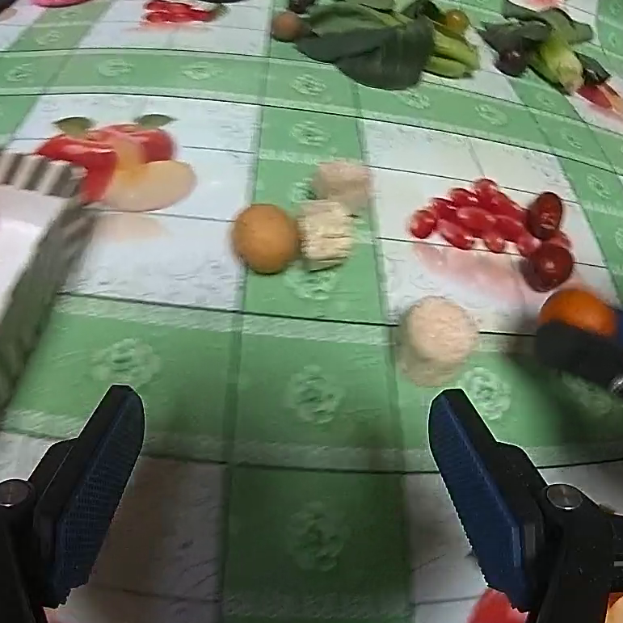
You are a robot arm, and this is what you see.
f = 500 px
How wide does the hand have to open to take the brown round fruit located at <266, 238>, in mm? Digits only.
27
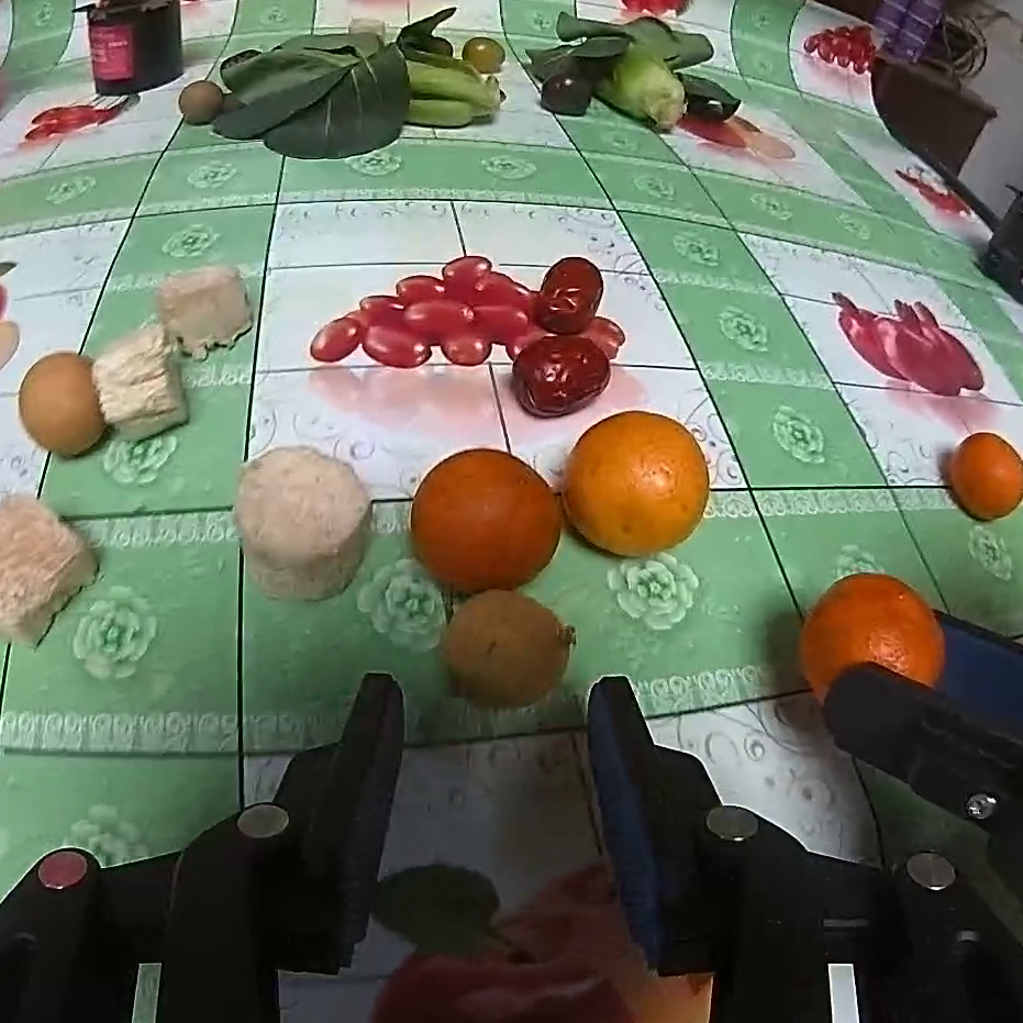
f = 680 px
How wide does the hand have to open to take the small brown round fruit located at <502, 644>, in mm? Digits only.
25
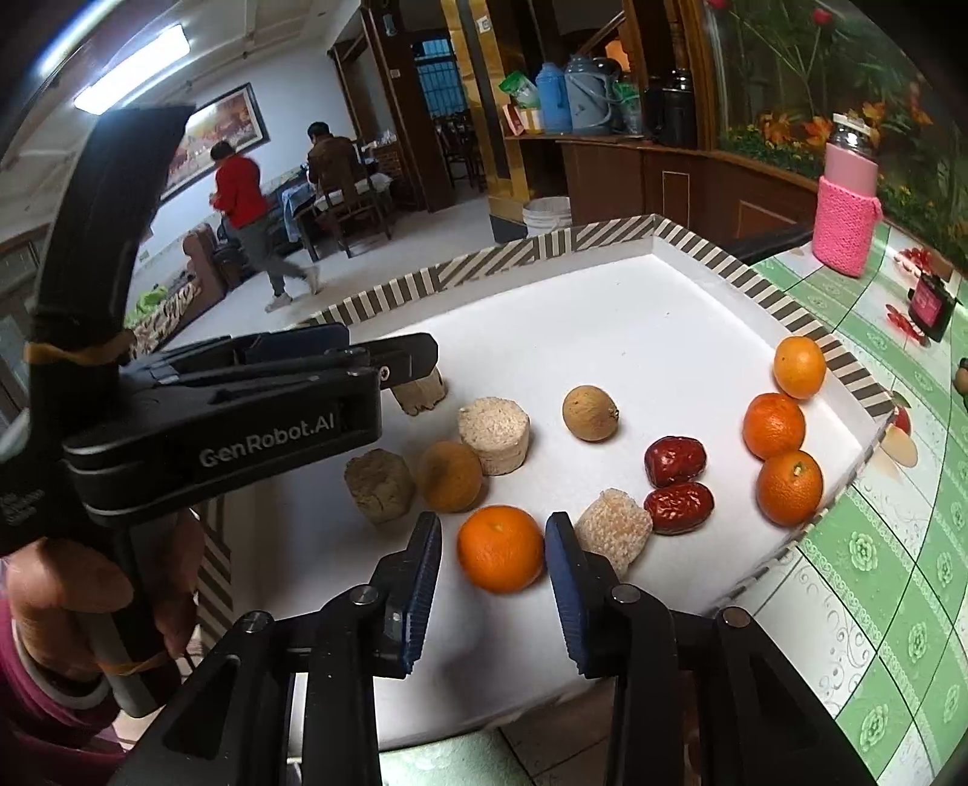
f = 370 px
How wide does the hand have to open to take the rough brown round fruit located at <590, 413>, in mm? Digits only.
23
